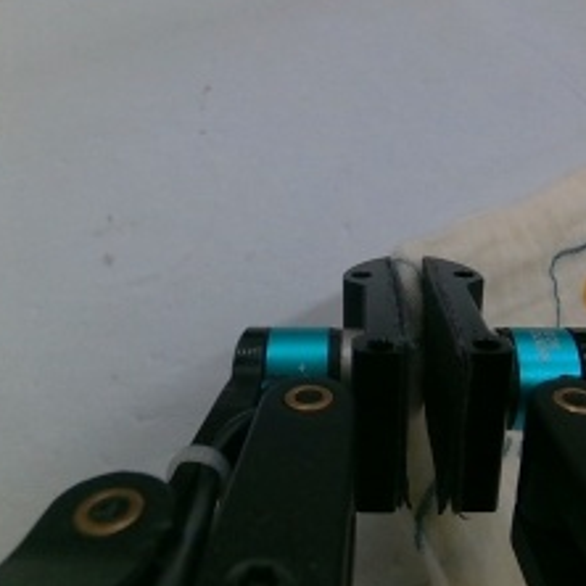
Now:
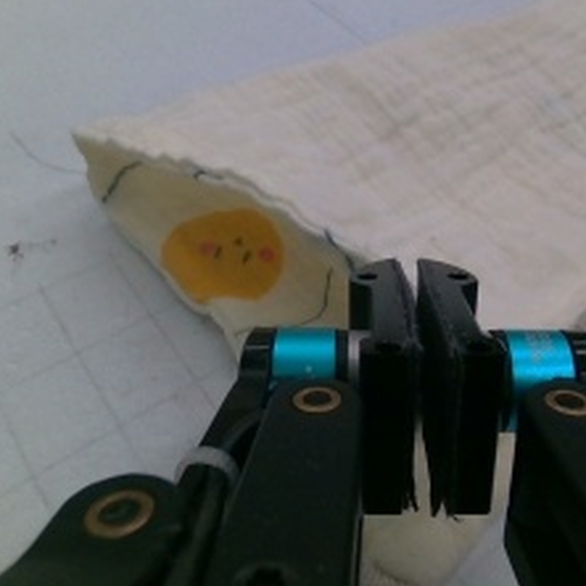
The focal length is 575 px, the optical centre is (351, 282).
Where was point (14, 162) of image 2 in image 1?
hidden
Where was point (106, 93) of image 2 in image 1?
hidden
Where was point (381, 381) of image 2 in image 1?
on the gripper
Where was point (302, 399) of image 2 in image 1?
on the gripper
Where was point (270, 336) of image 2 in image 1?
on the gripper
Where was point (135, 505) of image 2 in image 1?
on the gripper
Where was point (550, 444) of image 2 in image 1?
on the gripper
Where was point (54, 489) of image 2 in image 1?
out of view
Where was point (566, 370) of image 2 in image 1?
on the gripper
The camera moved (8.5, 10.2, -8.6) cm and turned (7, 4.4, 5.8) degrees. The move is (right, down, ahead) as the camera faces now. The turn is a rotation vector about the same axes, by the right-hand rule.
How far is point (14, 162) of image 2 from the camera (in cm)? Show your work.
In image 1: hidden, so can't triangulate
Depth ~ 18.4 cm
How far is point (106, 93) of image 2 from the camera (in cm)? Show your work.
In image 1: hidden, so can't triangulate
Depth ~ 21.2 cm
